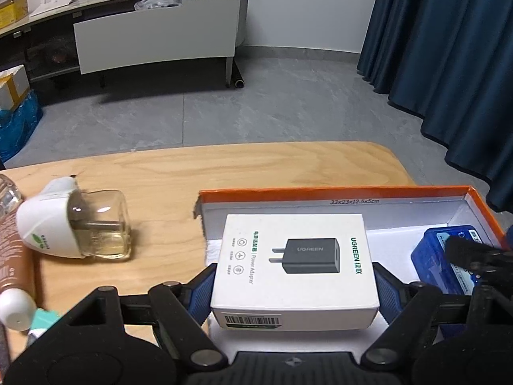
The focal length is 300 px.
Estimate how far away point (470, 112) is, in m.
0.91
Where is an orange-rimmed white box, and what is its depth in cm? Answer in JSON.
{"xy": [397, 213], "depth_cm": 22.6}
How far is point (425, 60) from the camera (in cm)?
109.4
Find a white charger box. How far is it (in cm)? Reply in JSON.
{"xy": [322, 287], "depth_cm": 12.3}
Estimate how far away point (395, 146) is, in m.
1.07
